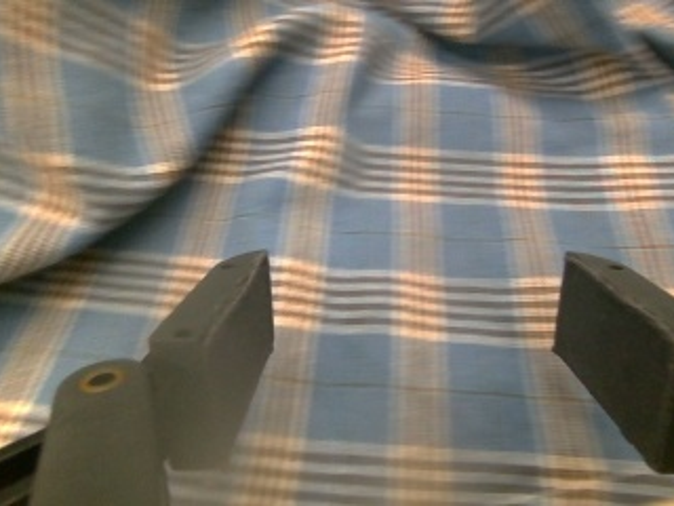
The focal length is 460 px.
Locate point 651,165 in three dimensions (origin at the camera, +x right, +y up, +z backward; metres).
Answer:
(0.133, 0.037, -0.182)

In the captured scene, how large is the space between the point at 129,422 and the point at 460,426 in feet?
0.347

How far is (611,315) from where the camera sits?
78 millimetres

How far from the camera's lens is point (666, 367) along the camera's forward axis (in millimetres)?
65

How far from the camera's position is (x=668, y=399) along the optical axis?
0.065 metres

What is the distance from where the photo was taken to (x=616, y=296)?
7.7 cm

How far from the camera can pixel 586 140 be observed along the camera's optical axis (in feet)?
0.629

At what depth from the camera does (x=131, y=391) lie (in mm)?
62

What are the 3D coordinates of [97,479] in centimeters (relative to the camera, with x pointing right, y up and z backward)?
(-2.4, -2.3, -4.9)

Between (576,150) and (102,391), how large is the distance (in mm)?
195

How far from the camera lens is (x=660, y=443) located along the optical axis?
0.067 metres

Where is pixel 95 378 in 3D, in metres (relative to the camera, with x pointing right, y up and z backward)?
(-0.033, -0.017, -0.065)

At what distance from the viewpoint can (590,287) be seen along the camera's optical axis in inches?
3.33

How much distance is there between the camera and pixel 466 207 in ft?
0.590
